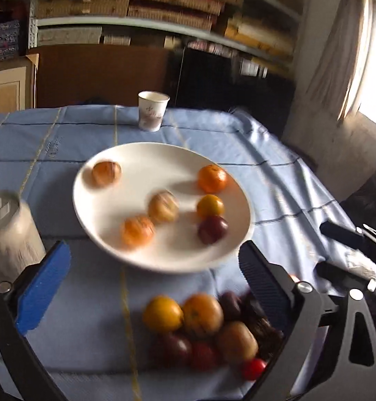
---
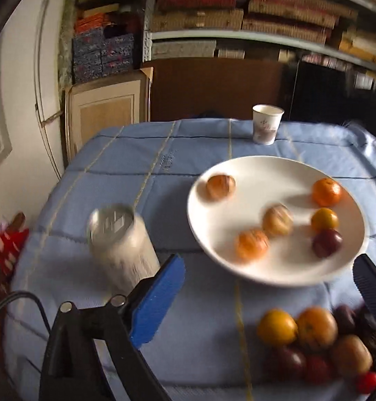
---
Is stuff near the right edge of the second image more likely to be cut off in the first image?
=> no
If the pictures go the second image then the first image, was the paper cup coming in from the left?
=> no
